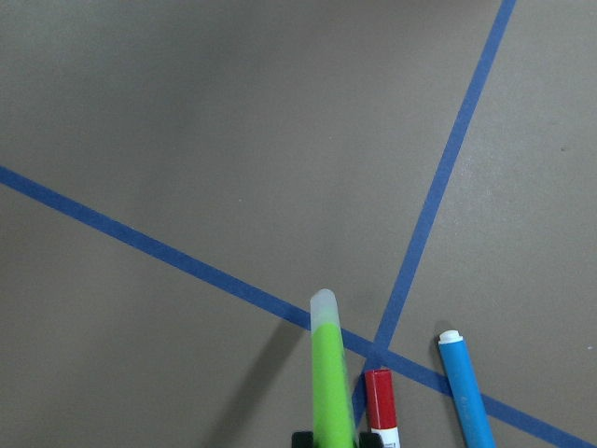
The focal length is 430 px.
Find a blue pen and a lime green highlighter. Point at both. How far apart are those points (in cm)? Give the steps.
Blue pen: at (452, 345), depth: about 25.7 cm
Lime green highlighter: at (334, 431), depth: about 14.7 cm
Offset across the image: about 8.0 cm
Depth offset = 25.7 - 14.7 = 11.0 cm
Distance = sqrt(offset across the image^2 + depth offset^2) = sqrt(8.0^2 + 11.0^2) = 13.6 cm
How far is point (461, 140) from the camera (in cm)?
30.5
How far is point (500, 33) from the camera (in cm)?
33.0
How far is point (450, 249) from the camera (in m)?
0.284
